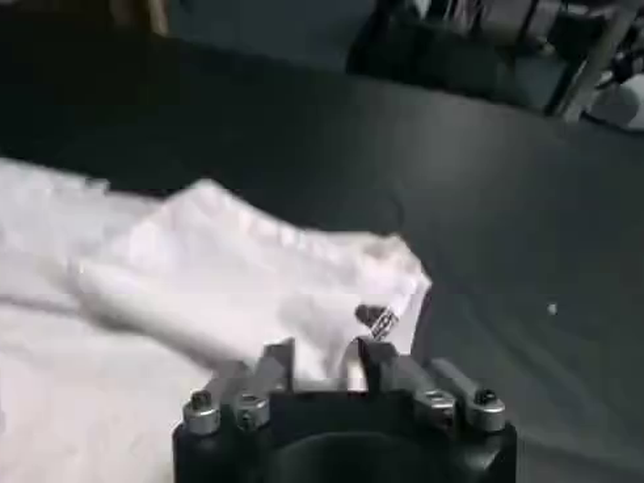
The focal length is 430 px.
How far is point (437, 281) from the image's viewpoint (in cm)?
32.4

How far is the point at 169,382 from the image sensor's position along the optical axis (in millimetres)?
237

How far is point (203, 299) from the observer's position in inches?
10.29

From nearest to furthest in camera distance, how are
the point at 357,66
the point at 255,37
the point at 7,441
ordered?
the point at 7,441, the point at 357,66, the point at 255,37

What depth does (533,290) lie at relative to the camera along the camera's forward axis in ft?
1.079

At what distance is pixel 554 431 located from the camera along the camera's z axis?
0.812ft

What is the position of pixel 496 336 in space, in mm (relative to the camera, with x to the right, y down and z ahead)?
(118, 65, 293)

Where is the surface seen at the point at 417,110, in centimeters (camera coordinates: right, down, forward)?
(11.7, -16.0, 53.0)

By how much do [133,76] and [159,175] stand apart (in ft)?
0.706

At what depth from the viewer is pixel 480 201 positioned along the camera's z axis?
1.335ft

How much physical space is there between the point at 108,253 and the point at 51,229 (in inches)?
2.15

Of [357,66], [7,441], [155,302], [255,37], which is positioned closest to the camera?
[7,441]

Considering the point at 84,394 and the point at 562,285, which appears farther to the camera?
the point at 562,285

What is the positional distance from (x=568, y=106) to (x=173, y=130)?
160.2 centimetres

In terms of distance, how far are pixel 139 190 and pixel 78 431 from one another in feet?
0.676

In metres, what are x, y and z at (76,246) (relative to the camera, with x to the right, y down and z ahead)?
(-0.171, 0.003, 0.291)

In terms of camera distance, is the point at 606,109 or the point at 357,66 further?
the point at 606,109

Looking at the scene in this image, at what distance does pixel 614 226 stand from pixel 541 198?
6.7cm

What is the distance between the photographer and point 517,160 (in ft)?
1.536

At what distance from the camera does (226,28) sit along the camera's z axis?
3.059 metres

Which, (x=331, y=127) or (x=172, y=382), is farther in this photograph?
(x=331, y=127)

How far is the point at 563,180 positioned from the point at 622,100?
2.424 m

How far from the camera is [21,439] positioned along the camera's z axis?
0.205 m
